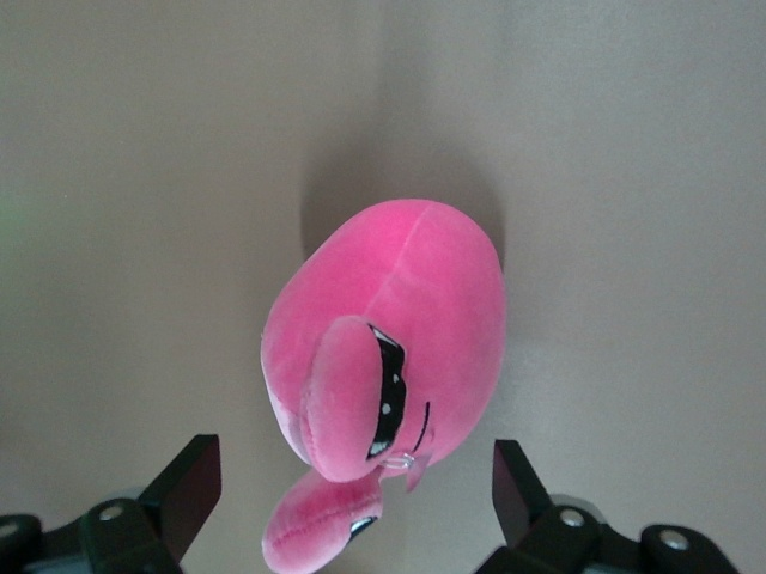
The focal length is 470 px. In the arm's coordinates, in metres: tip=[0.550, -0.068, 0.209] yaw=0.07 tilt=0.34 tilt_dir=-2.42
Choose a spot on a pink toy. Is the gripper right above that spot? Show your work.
Pink toy: pixel (426, 365)
Where the gripper would land: (365, 450)
Gap right in the picture: about 0.012 m
Gap up in the picture: about 0.007 m
Picture right, in the arm's axes = (cos(yaw), sin(yaw)) = (cos(0.07), sin(0.07)) = (0.998, 0.070)
Picture up, in the arm's axes = (-sin(yaw), cos(yaw)) = (-0.070, 0.998)
Move = gap right * picture right + gap up * picture up = 0.012 * (0.998, 0.070) + 0.007 * (-0.070, 0.998) = (0.011, 0.008) m
New position = tip + move = (0.550, -0.068) + (0.011, 0.008) = (0.561, -0.060) m
Distance to move = sqrt(0.011^2 + 0.008^2) = 0.014 m
Lined up (within 0.02 m)? 0.014 < 0.02, so yes
